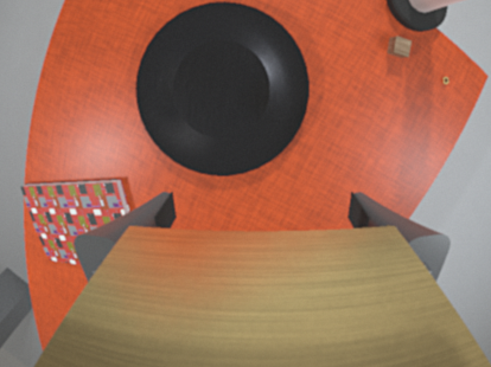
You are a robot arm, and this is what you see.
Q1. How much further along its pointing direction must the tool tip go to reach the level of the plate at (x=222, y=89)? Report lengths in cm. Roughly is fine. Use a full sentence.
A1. The along-axis distance from the fingertips to the plate at (x=222, y=89) works out to 23 cm.

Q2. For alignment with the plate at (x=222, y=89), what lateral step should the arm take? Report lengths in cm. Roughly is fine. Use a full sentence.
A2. The lateral offset of the plate at (x=222, y=89) from the gripper fingertips is 5 cm left.

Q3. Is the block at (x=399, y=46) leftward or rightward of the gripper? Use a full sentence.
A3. From the hand's current position, the block at (x=399, y=46) is to the right.

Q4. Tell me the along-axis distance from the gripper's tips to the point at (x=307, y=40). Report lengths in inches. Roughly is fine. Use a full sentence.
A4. Along the tool axis, the point at (x=307, y=40) sits beyond the tool tip by 9 in.

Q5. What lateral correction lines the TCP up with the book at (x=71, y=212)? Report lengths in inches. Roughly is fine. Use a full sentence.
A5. With respect to the gripper tips, the lateral displacement of the book at (x=71, y=212) is 13 in left.

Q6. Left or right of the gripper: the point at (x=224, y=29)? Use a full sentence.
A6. In this image, the point at (x=224, y=29) sits on the gripper's left.

